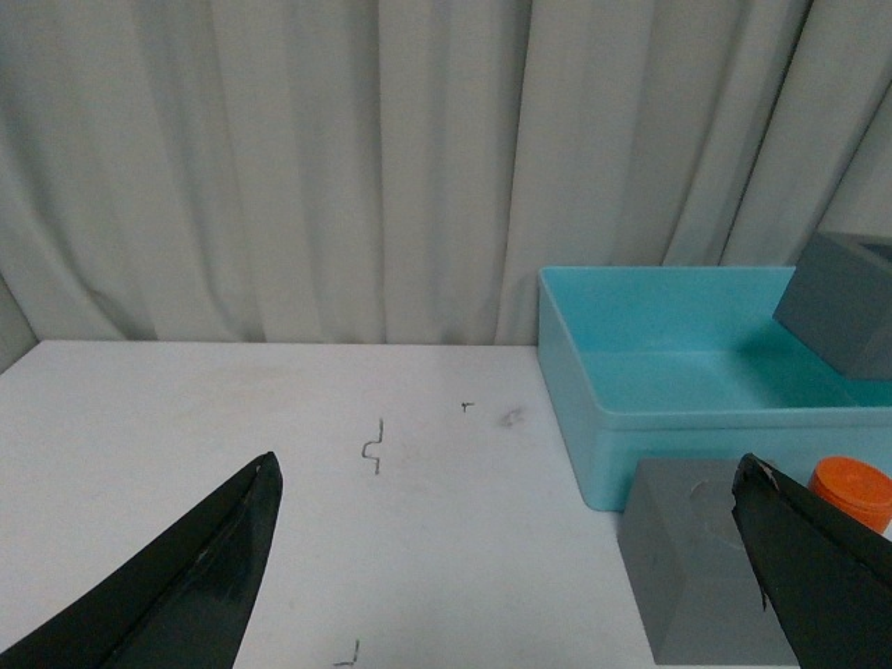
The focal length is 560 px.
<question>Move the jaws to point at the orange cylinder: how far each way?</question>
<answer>0.238 meters right, 0.173 meters down.</answer>
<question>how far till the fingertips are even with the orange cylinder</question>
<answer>0.169 meters.</answer>
